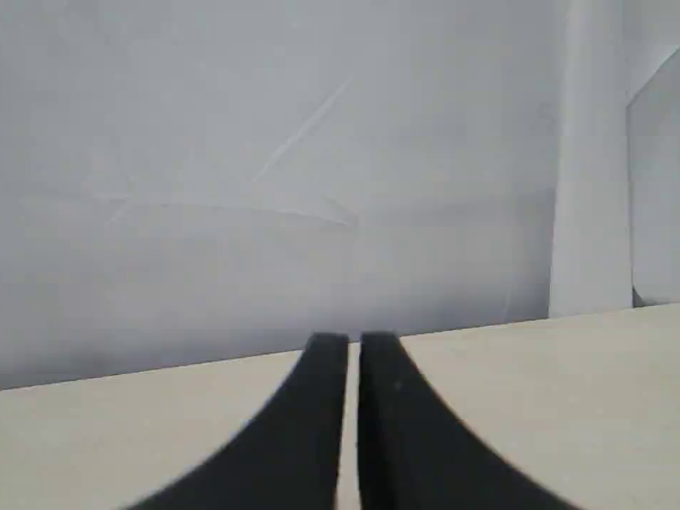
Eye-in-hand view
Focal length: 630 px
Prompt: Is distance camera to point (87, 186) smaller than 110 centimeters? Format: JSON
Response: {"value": true}

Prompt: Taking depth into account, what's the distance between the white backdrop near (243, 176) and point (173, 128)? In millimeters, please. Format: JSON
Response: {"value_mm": 86}

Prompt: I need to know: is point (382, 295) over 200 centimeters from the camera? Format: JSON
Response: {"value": false}

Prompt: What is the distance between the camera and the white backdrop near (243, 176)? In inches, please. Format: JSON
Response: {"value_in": 26.3}

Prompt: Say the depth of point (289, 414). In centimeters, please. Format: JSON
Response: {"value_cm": 8.5}

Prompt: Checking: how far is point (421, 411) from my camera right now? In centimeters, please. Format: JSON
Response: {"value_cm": 8.7}

